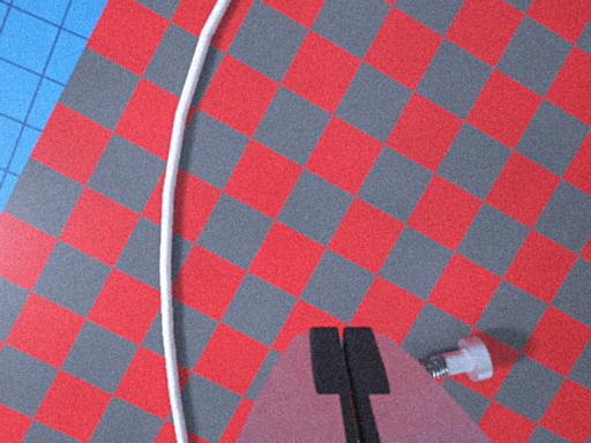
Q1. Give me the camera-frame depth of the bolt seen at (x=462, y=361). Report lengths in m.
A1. ~0.186 m

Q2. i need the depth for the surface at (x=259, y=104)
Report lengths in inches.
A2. ~7.3 in

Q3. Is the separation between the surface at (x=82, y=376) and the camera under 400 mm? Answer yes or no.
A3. Yes

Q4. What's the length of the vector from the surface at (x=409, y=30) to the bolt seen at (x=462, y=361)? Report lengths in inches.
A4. ~5.9 in

